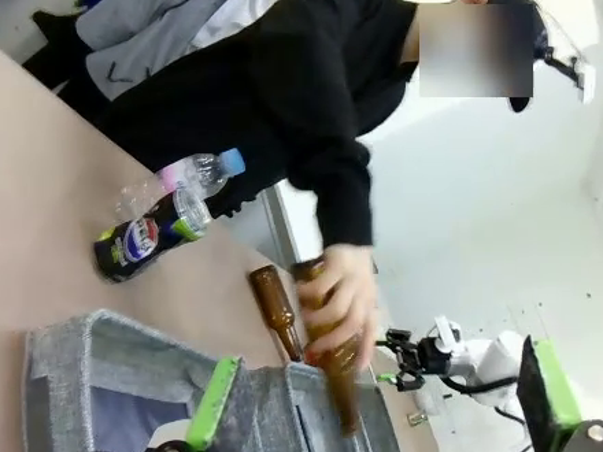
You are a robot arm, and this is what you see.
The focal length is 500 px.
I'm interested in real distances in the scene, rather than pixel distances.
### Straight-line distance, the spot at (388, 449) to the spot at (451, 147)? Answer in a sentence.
The 3D distance between the spot at (388, 449) and the spot at (451, 147) comes to 1934 millimetres.

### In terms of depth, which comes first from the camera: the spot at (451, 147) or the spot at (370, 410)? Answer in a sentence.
Weighing the spot at (451, 147) against the spot at (370, 410) for camera distance, the nearer is the spot at (370, 410).

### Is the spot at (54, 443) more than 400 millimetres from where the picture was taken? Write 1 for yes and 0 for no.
0

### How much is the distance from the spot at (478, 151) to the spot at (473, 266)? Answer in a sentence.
From the spot at (478, 151) to the spot at (473, 266) it is 1165 millimetres.

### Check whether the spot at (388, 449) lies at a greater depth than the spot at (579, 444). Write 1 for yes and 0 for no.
1

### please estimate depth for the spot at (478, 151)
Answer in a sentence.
The range from the camera to the spot at (478, 151) is 2750 millimetres.

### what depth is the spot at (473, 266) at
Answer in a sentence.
The photo places the spot at (473, 266) at a depth of 3608 millimetres.

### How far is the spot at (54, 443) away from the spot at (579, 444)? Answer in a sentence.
The spot at (54, 443) and the spot at (579, 444) are 344 millimetres apart.

